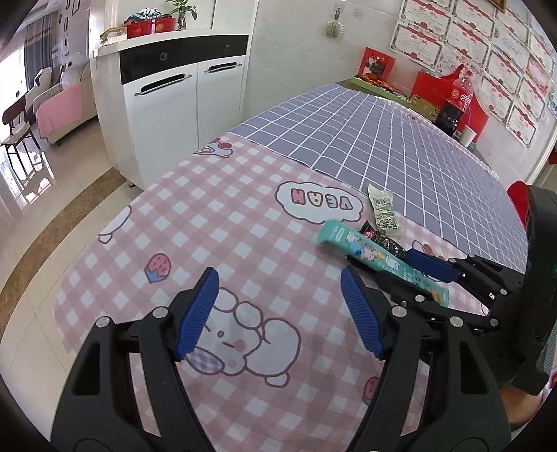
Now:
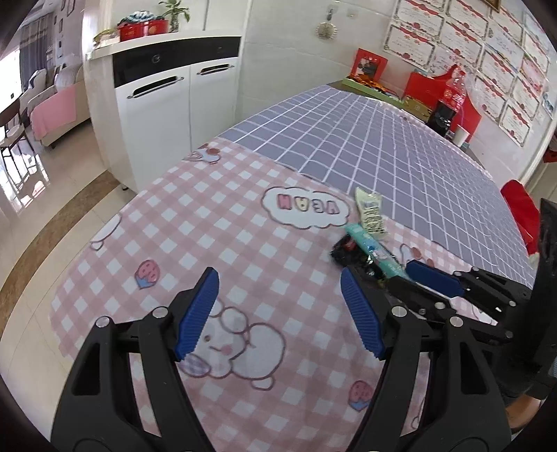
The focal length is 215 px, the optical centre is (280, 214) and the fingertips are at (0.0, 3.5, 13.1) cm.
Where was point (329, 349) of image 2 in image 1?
[344, 344]
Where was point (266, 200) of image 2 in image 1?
[280, 194]
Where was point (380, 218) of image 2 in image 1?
[393, 214]
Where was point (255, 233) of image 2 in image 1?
[268, 227]
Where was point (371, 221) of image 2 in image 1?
[384, 217]
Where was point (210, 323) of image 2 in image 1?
[223, 318]
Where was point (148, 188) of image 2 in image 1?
[158, 182]
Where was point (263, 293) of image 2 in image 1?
[278, 288]
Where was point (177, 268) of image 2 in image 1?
[190, 261]
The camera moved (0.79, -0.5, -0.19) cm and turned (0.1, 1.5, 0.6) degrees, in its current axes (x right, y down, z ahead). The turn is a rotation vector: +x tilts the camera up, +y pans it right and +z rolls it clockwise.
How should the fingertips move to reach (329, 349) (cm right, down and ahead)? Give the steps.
Same point in image 1: (344, 344)
Lens distortion: too large to triangulate
Depth by eye ≈ 13.3 cm
Right of the camera ≈ 3.6 cm
Down from the camera ≈ 10.0 cm
From the fingertips = (right, down, depth) - fingertips = (3.6, 10.0, 13.3) - (0.0, 3.5, 13.1) = (3.6, 6.5, 0.2) cm
Between the fingers? no
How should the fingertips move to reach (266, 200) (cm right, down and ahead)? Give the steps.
Same point in image 1: (280, 194)
Lens distortion: small
Without the rotation = (280, 194) rotated by (-0.1, -1.5, -0.6) degrees = (274, 194)
Shift in x = 274 - 266 = 8 px, too small to triangulate
Depth by eye ≈ 22.2 cm
Right of the camera = (x - centre x) × depth / focal length = (266 - 280) × 22.2 / 215 = -1.4 cm
Down from the camera = (y - centre y) × depth / focal length = (200 - 214) × 22.2 / 215 = -1.4 cm
From the fingertips = (right, down, depth) - fingertips = (-1.4, -1.4, 22.2) - (0.0, 3.5, 13.1) = (-1.4, -4.9, 9.1) cm
Between the fingers? no
